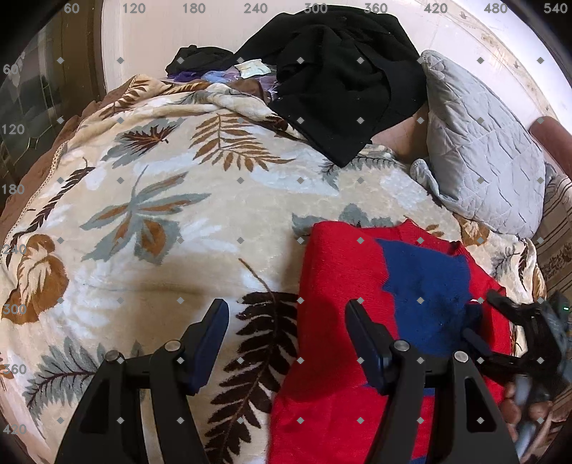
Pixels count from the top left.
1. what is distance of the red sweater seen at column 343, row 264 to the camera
About 0.191 m.
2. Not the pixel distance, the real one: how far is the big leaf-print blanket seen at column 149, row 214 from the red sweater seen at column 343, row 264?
The distance is about 0.210 m.
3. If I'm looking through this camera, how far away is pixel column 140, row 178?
Its depth is about 0.234 m.
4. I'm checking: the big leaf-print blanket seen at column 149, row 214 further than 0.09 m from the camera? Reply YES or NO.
YES
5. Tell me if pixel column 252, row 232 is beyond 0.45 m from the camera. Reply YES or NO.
NO
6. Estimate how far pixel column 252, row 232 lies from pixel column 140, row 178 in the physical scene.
Around 0.175 m.
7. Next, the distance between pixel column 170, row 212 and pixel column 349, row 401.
It's about 0.253 m.
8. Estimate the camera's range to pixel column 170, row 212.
I'd say 0.215 m.
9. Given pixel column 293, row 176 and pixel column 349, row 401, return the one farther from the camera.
Looks like pixel column 293, row 176.
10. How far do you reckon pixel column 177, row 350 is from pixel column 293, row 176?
About 0.266 m, straight-line.
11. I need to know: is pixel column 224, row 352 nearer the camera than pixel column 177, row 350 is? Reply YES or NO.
NO
